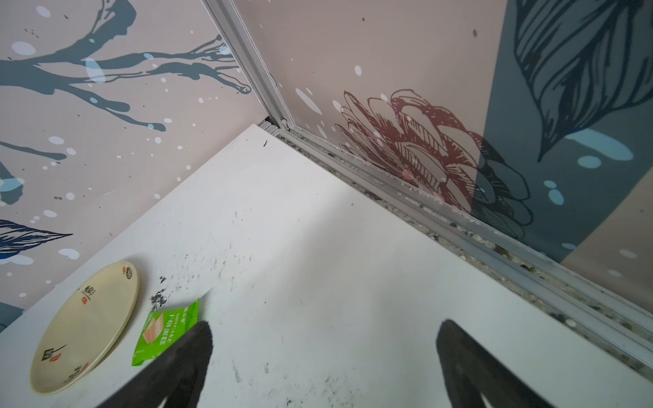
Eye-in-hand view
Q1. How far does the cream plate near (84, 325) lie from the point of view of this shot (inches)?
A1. 13 in

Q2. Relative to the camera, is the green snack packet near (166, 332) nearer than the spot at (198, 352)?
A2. No

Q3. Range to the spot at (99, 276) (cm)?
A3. 35 cm

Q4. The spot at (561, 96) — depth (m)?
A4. 0.13 m

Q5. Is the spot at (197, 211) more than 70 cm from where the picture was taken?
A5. No

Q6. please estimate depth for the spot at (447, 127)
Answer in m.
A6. 0.21 m

